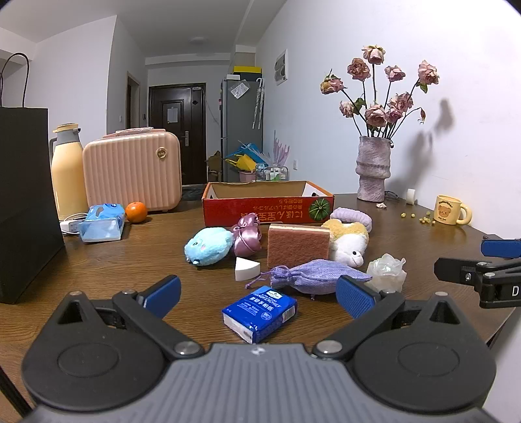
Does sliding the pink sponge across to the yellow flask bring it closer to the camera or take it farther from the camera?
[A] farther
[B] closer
[A]
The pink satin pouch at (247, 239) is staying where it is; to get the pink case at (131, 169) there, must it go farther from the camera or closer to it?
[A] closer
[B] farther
[A]
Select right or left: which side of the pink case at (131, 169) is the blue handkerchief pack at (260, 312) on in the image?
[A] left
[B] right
[B]
